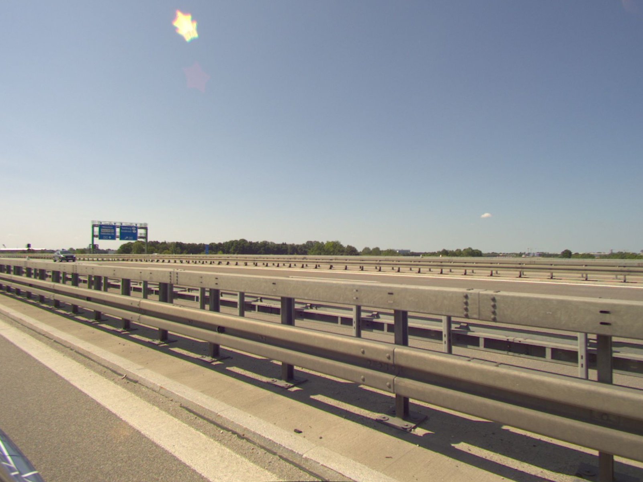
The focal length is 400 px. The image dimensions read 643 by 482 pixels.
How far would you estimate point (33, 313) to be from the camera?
8.60 m

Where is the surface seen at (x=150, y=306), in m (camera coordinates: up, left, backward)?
(-1.95, 5.24, -12.25)

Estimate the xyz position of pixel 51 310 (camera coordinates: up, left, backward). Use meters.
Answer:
(-1.54, 6.13, -9.02)

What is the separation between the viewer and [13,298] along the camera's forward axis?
11.4m

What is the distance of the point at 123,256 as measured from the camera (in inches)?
2188

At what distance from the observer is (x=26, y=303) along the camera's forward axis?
10275 millimetres

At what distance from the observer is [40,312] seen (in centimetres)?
879

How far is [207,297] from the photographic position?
26.7 feet

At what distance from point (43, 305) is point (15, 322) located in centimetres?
195

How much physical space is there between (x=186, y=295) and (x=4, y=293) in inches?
324

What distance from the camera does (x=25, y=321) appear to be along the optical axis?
25.0 feet

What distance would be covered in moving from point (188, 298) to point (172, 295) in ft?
1.19

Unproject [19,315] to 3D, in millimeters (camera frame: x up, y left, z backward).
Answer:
(-1540, 6399, -8398)

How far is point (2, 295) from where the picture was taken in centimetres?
1211

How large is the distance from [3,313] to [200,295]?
4642 mm

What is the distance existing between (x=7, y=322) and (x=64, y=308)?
1278 millimetres

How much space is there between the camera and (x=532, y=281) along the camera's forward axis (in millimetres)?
17907
